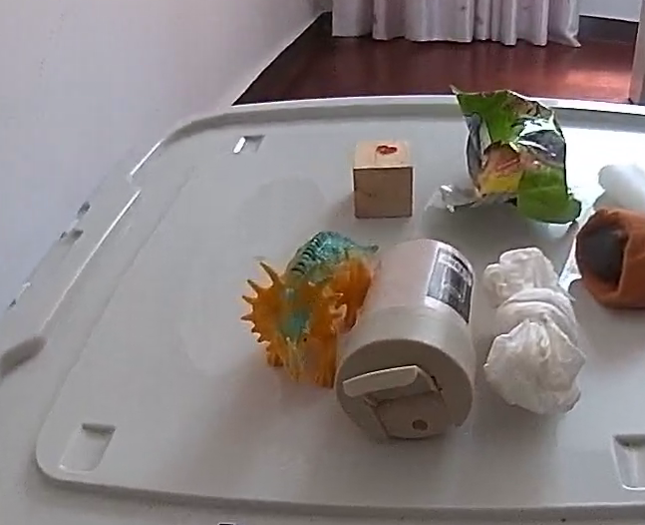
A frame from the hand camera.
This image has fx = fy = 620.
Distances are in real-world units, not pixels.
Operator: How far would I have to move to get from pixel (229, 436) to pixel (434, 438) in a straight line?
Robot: 8.0cm
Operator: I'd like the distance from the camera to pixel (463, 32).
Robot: 186.3cm
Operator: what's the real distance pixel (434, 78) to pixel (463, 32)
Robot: 36.1cm
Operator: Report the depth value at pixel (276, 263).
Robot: 33.1cm
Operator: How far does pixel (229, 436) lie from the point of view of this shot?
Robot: 23.4cm
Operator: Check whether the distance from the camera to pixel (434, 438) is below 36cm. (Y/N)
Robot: Y
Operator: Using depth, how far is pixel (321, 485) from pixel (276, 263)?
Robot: 14.7cm
